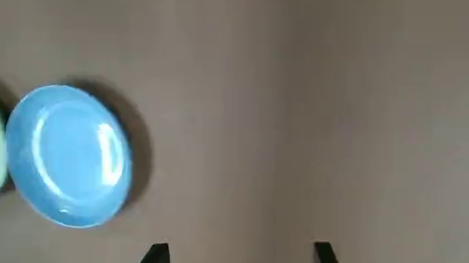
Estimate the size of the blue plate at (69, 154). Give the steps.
Actual size ≈ 20.2 cm
Edge pixels: (69, 87), (69, 226)
Size in pixels = 226 - 87 = 139 px
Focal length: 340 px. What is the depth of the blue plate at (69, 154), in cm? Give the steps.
Depth = focal length * actual size / size in pixels = 340 * 20.2 / 139 = 49.4 cm
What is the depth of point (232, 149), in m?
0.436
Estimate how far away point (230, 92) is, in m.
0.421
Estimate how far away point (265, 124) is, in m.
0.418
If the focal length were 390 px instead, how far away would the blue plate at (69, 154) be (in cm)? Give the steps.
Depth = focal length * actual size / size in pixels = 390 * 20.2 / 139 = 56.7 cm
